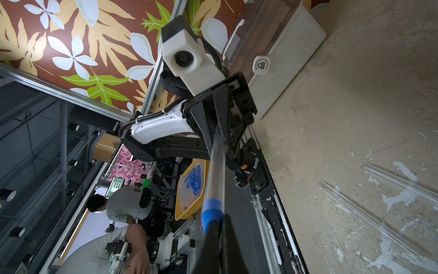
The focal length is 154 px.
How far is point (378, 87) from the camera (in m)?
0.295
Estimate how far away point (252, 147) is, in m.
0.570
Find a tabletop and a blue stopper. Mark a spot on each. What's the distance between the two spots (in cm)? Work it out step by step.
Tabletop: at (355, 82), depth ≈ 33.4 cm
Blue stopper: at (212, 210), depth ≈ 9.5 cm
Difference across the image ≈ 33.8 cm
Depth difference = 33.4 − 9.5 = 23.9 cm
Straight-line distance = √(difference across the image² + depth difference²) = √(33.8² + 23.9²) = 41.4 cm
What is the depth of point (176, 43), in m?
0.153
